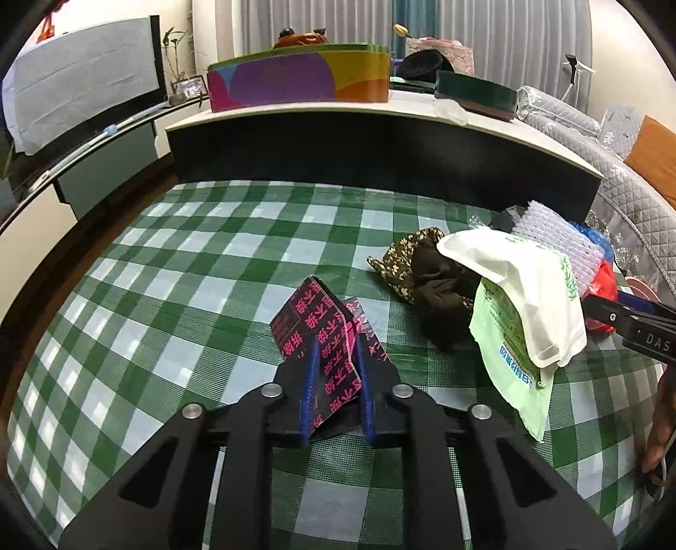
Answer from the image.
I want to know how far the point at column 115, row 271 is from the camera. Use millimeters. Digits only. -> 205
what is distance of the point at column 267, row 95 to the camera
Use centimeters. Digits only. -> 25.7
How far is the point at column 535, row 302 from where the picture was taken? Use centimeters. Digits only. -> 10.3
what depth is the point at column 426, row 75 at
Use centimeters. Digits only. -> 47.7
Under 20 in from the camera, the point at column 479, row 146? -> Yes.
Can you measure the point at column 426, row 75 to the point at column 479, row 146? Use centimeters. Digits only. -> 45.2
